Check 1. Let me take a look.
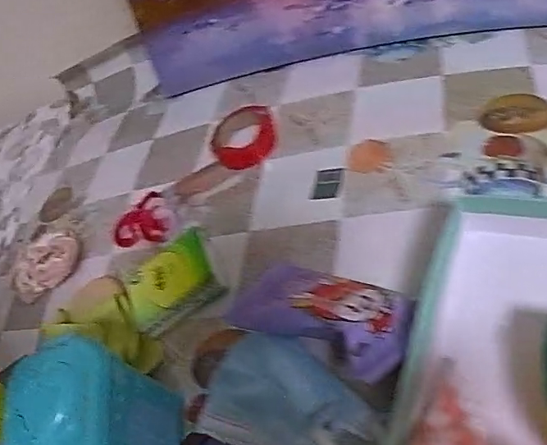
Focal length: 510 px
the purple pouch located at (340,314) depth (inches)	9.0
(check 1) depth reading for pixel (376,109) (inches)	14.0
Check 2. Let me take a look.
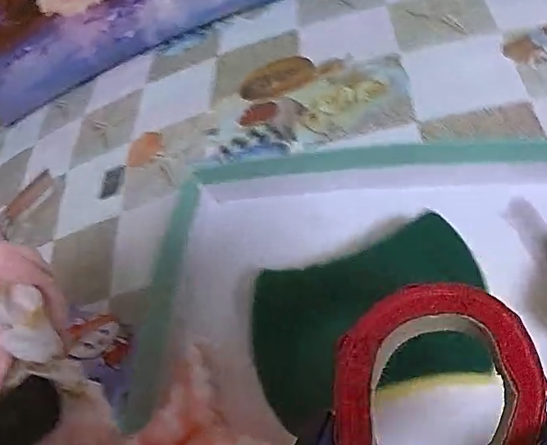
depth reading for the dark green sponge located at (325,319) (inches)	7.7
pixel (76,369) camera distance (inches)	6.2
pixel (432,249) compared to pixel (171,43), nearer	pixel (432,249)
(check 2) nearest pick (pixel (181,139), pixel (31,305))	pixel (31,305)
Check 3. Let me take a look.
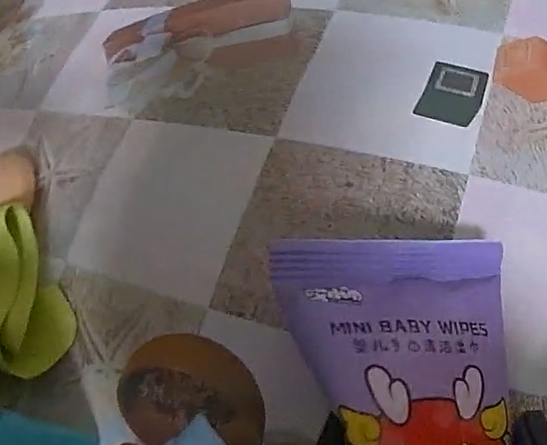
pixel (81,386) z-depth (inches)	6.3
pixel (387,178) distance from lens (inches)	6.0
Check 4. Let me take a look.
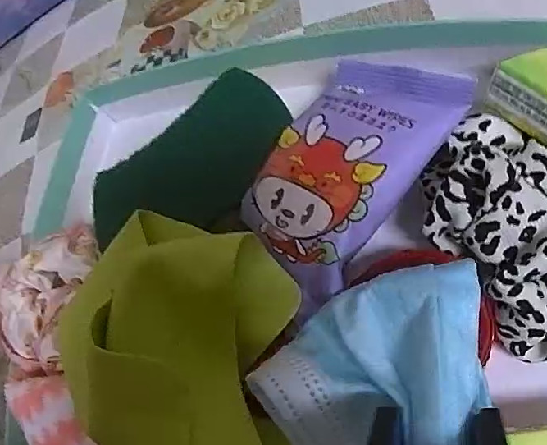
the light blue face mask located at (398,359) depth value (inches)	4.8
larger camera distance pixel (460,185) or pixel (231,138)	pixel (231,138)
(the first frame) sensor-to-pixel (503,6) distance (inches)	13.6
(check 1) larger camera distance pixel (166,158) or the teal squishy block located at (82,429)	pixel (166,158)
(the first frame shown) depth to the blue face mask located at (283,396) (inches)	9.0
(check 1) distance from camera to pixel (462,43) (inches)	14.5
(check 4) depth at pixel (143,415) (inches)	5.2
